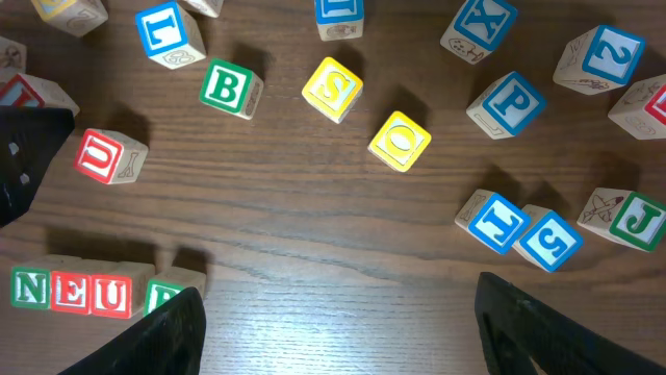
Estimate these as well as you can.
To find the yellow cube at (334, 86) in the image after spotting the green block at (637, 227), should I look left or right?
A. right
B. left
B.
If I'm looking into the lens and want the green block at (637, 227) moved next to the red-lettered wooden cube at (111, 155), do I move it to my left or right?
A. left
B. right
B.
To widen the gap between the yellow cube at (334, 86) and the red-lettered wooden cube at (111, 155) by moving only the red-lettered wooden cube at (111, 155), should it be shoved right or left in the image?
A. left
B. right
A.
